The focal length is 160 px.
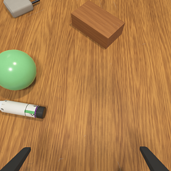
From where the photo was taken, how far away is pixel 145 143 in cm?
21.2

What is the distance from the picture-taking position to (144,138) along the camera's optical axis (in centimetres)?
21.5

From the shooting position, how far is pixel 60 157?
20.4cm

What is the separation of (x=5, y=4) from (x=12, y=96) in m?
0.18

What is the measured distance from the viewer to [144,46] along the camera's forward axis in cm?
28.1

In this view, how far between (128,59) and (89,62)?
0.07m

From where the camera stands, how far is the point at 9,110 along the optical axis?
214 mm

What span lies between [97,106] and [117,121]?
37 mm

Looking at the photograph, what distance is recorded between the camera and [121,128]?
0.723 feet

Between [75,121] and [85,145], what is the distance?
0.113ft

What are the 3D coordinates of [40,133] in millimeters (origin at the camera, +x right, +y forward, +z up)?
(-61, 216, -66)

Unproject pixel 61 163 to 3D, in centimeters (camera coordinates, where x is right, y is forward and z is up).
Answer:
(-3.0, 20.1, -9.9)

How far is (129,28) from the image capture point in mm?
298

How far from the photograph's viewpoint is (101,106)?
0.23 meters

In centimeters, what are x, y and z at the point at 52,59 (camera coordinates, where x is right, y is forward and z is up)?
(-5.6, 26.6, 4.3)

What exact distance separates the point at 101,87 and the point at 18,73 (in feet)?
0.39

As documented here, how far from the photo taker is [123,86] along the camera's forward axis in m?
0.25
